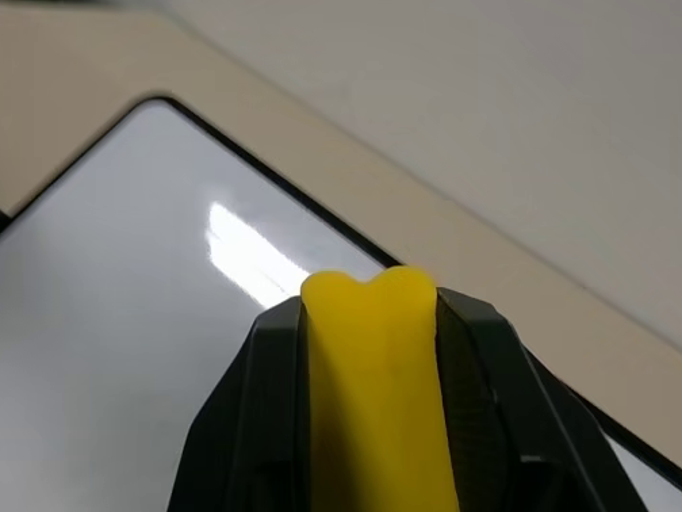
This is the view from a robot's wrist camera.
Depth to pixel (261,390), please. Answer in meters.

Close to 0.067 meters.

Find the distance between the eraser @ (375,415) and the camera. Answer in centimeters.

Its depth is about 8.7 centimeters.

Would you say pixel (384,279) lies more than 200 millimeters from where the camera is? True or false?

False

